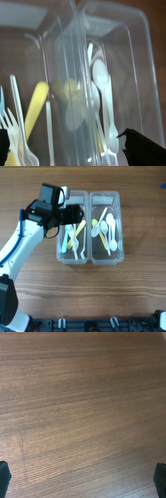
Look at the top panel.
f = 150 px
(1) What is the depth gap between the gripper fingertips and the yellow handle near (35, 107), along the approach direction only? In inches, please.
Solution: 5 in more.
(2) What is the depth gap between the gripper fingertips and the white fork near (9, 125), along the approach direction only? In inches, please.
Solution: 4 in more.
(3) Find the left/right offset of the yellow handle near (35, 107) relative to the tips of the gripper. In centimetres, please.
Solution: Just about 5 cm to the left.
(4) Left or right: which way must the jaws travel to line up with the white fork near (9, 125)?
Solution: Easy: left.
